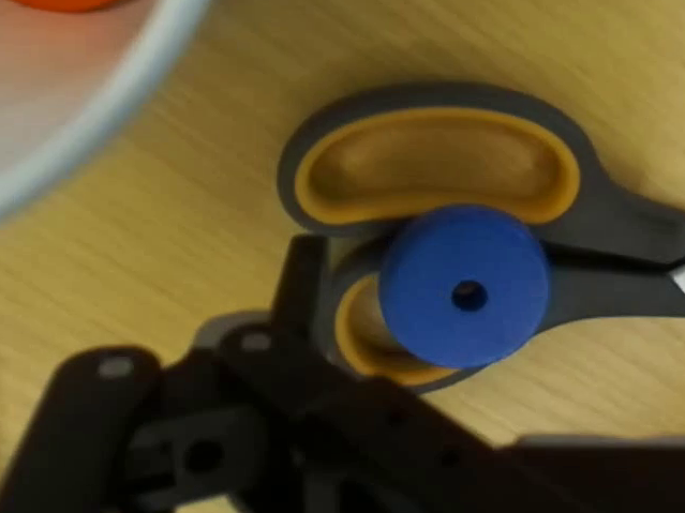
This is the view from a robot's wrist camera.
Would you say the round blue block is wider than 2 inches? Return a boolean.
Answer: False
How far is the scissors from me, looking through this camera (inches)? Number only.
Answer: 7.1
